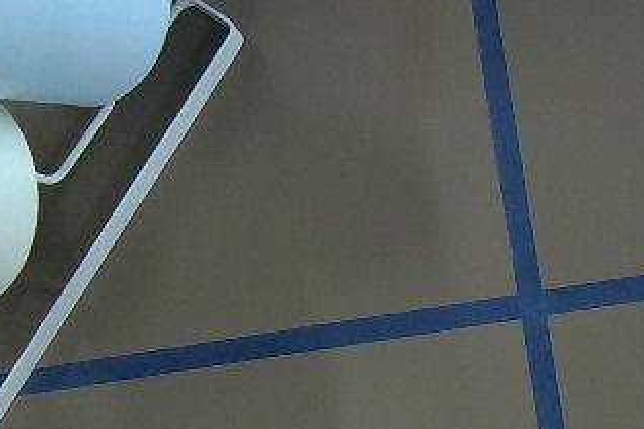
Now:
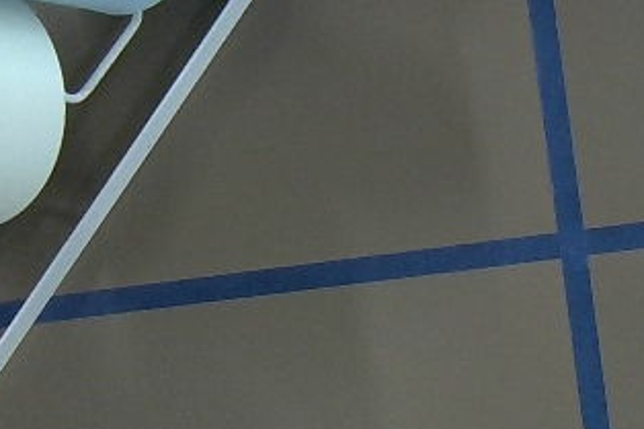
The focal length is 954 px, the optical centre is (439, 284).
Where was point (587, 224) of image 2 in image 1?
[545, 286]
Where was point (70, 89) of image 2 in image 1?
[46, 172]
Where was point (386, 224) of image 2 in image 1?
[353, 290]
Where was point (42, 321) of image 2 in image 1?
[24, 393]
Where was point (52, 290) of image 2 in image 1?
[34, 363]
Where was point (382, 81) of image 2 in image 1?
[346, 153]
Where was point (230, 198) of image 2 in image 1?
[203, 268]
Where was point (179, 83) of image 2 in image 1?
[152, 160]
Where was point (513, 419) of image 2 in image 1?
out of view
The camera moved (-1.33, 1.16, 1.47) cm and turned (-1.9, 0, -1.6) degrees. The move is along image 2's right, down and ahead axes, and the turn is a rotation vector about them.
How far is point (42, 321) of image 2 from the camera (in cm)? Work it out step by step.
Same point in image 1: (24, 393)
Lens distortion: small
Corrected for the turn = (24, 393) rotated by (1.9, 0, 1.6) degrees = (23, 349)
Parallax in y = 349 − 321 = 28 px
Pixels from centre = 349 − 284 = 65 px
Depth = (focal length × move down − pixels from centre × move ahead) ÷ parallax = (954 × 1.16 − 65 × 1.47) ÷ 28 = (1106.64 − 95.55) ÷ 28 = 1011.09 ÷ 28 = 36.1 cm
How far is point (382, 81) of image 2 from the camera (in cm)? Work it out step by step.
Same point in image 1: (346, 153)
Lens distortion: small
Corrected for the turn = (346, 153) rotated by (1.9, 0, 1.6) degrees = (350, 118)
Parallax in y = 118 − 81 = 37 px
Pixels from centre = 118 − 284 = -166 px
Depth = (focal length × move down − pixels from centre × move ahead) ÷ parallax = (954 × 1.16 − (-166) × 1.47) ÷ 37 = (1106.64 − (-244.02)) ÷ 37 = 1350.66 ÷ 37 = 36.5 cm
